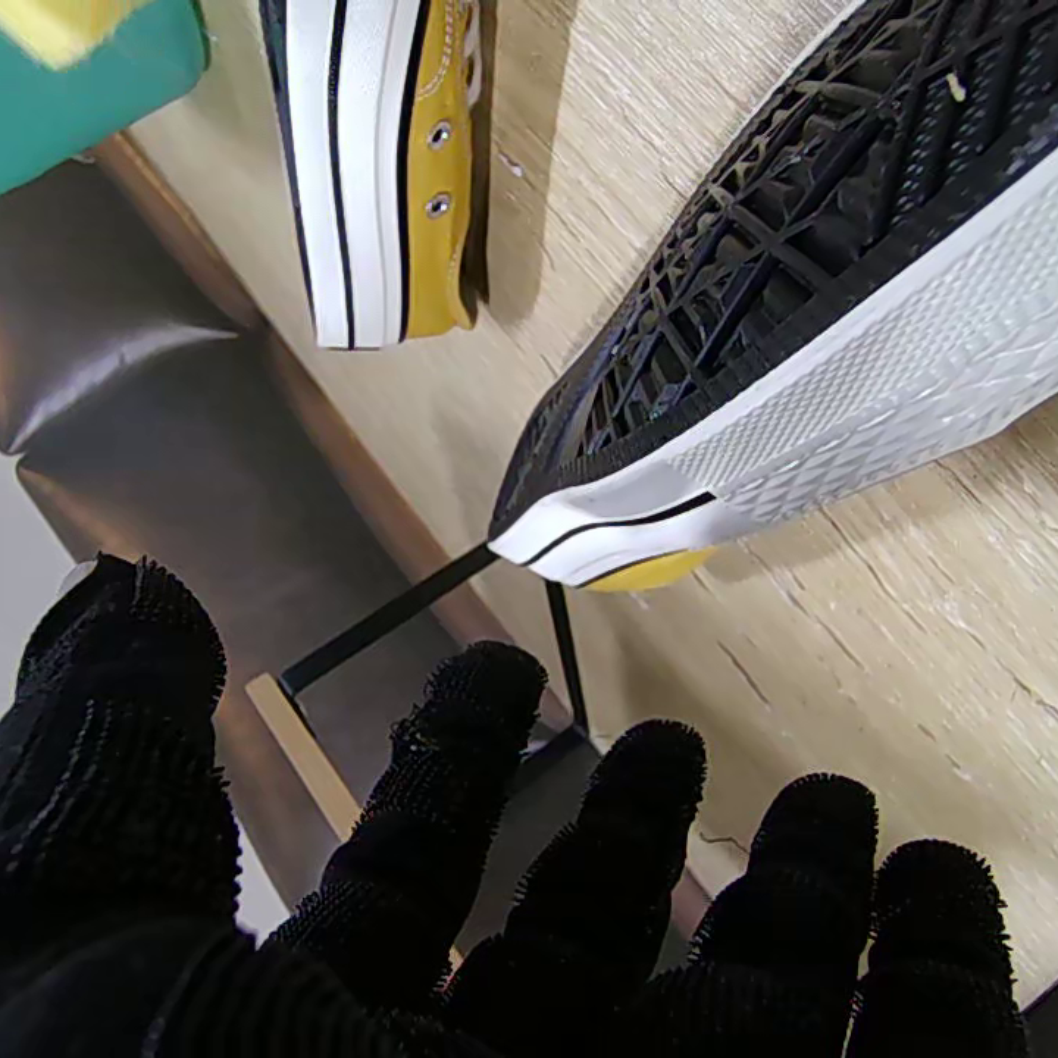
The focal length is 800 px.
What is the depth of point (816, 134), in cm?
11.7
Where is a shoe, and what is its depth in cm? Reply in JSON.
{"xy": [376, 68], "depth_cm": 21.3}
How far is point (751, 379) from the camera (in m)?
0.109
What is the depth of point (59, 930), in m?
0.060
